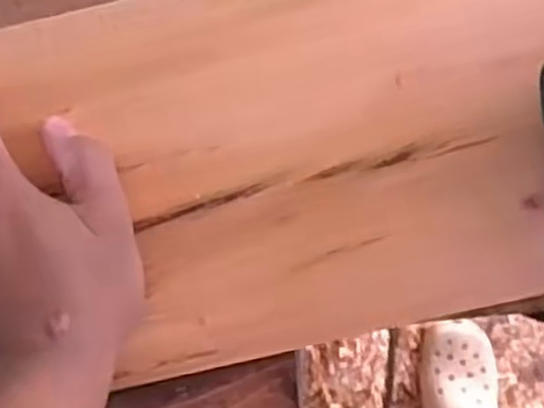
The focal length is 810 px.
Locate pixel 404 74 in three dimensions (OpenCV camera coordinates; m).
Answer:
(0.067, -0.066, 0.405)

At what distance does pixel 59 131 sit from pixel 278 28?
12.1 cm

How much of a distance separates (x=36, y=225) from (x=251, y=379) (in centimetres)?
14.4

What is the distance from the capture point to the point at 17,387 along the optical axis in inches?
14.40

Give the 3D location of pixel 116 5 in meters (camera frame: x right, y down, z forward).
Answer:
(-0.082, -0.106, 0.427)

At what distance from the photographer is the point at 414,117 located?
40.8cm

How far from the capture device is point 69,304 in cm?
39.1

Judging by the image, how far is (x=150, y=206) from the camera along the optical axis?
1.386ft

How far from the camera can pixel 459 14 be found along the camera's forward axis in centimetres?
39.8

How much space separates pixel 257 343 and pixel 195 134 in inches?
4.56

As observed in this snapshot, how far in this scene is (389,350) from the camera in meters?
1.188

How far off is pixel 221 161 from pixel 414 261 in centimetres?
11.3

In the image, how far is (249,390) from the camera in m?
0.451

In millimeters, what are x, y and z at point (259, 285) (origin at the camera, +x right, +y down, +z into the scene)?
(-6, 41, 428)

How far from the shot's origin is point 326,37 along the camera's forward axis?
0.402m

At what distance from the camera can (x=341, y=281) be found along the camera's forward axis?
0.428m
